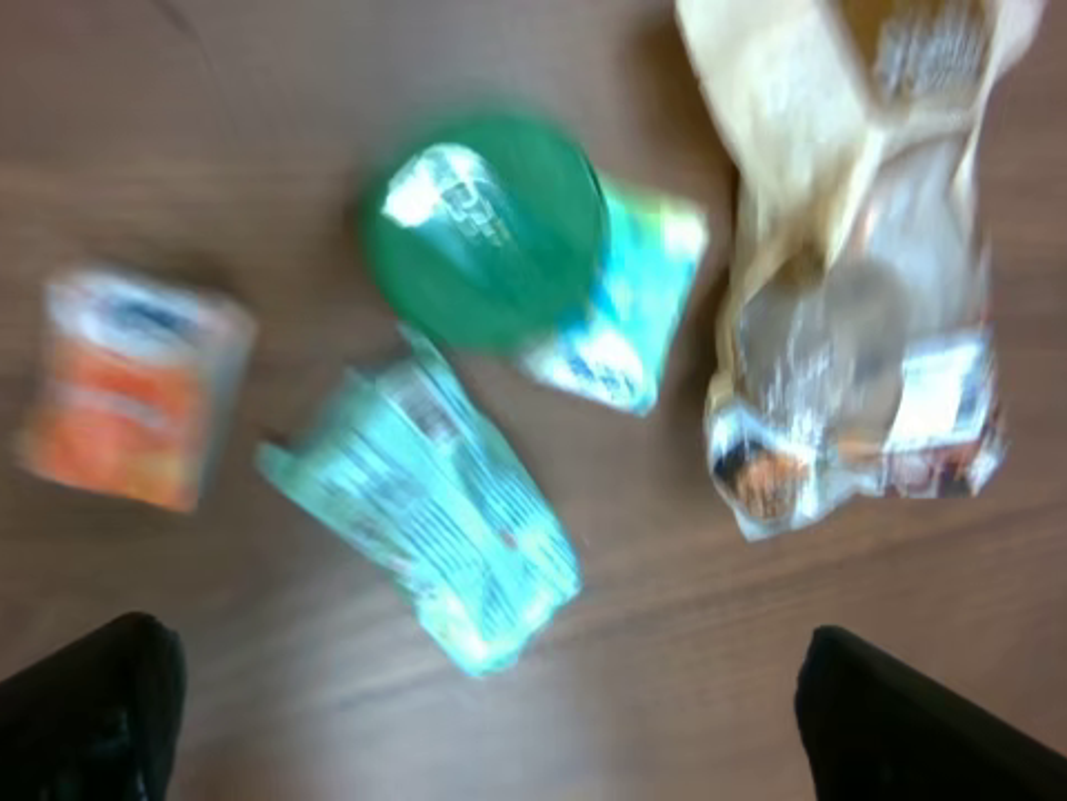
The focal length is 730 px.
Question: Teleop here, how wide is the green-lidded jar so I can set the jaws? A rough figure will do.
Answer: around 0.06 m

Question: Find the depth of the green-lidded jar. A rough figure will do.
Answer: around 0.19 m

